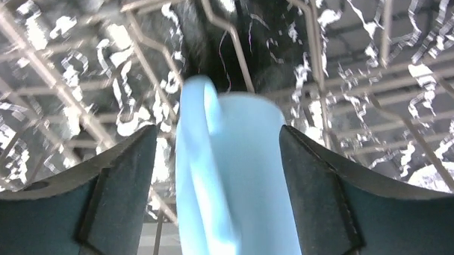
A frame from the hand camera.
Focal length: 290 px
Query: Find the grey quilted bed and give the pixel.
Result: No grey quilted bed visible
